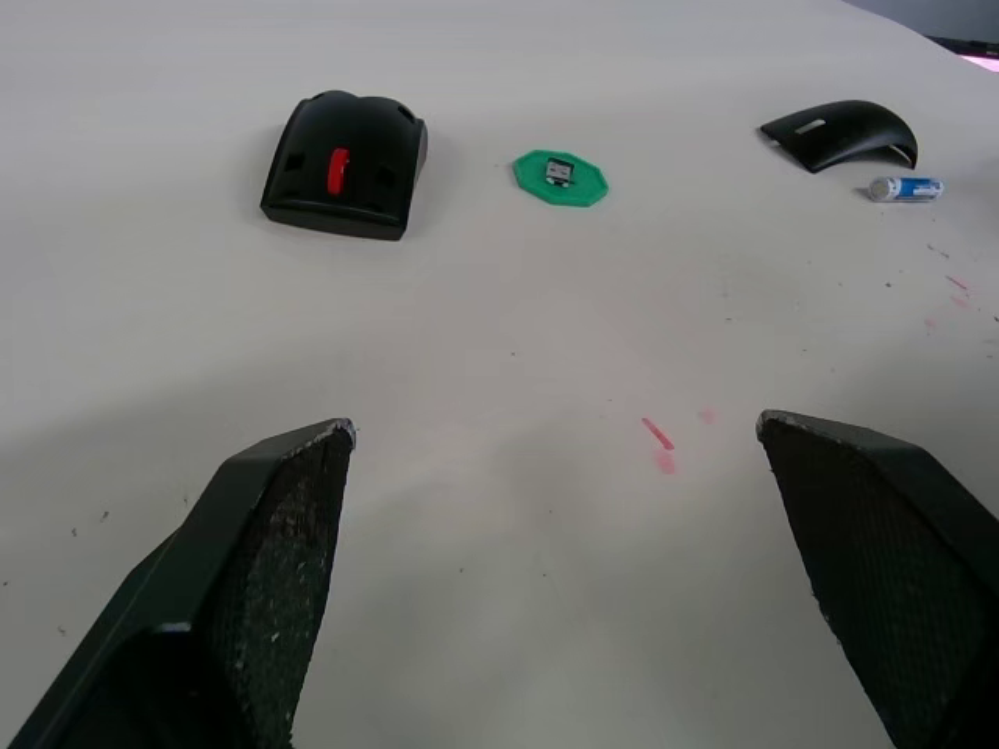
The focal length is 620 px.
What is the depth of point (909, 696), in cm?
6.8
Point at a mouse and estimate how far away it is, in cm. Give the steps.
Pixel: (351, 152)
Endpoints: (276, 149), (417, 177)
Apparent span = sqrt((417 - 276)**2 + (177 - 149)**2) = 144 px
Physical span ~ 5.9 cm
Distance from the camera = focal length * physical span / apparent span = 620 * 5.9 / 144 = 25.4 cm
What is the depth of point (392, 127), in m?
0.267
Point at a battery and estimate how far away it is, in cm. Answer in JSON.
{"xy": [885, 188], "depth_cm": 37.1}
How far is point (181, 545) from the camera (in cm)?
6.2
